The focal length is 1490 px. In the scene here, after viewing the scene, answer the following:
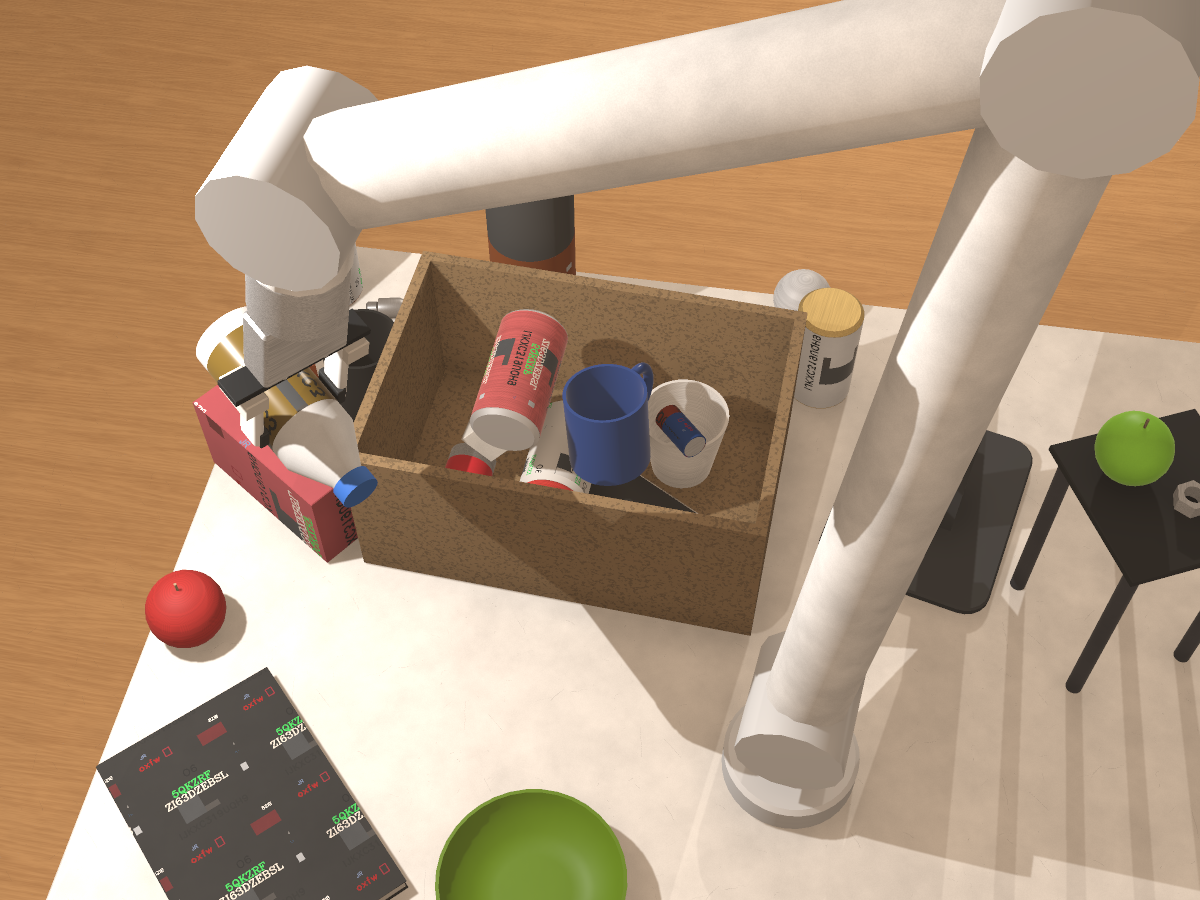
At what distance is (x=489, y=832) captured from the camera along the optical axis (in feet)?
4.173

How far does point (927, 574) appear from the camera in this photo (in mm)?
1430

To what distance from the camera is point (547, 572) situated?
1.388 meters

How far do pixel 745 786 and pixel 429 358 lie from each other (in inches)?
21.30

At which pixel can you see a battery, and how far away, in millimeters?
(680, 431), 1405 millimeters

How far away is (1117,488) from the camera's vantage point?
1245mm

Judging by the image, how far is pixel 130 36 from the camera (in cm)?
309.2

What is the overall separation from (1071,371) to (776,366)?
353 mm

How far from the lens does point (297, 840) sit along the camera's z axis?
1268 mm

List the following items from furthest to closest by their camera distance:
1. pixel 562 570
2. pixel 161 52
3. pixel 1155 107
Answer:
pixel 161 52, pixel 562 570, pixel 1155 107

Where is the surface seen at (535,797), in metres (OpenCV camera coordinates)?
(-0.055, 0.297, 1.275)

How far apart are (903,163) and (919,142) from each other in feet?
0.231

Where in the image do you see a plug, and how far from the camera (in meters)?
(386, 306), 1.624 meters

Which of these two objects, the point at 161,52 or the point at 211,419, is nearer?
the point at 211,419

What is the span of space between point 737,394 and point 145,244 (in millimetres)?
1592

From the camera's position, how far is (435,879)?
122.7cm

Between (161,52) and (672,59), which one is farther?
(161,52)

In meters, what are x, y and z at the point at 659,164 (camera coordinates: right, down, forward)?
(0.030, -0.144, 0.753)

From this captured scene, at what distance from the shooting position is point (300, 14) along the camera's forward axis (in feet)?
10.280
